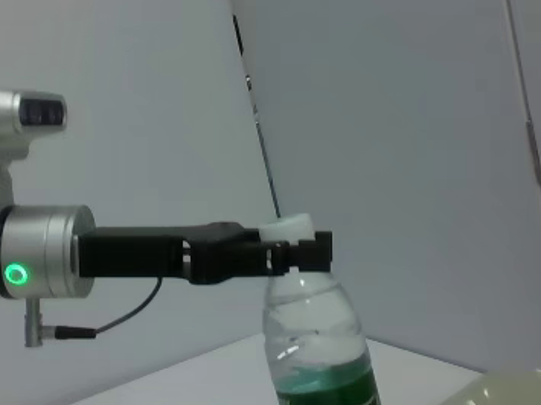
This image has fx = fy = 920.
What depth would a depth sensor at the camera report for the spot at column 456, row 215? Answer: Roughly 76.2 cm.
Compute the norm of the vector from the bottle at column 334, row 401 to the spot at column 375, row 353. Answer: Roughly 36.1 cm.
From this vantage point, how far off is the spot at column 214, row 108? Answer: Roughly 99.1 cm.
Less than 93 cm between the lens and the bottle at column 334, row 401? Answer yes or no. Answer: Yes.
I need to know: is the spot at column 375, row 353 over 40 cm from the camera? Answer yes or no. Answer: Yes.
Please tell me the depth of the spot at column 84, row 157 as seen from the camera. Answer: Roughly 93.3 cm.
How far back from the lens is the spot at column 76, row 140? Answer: Roughly 92.9 cm.
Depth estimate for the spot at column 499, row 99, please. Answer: Roughly 68.2 cm.
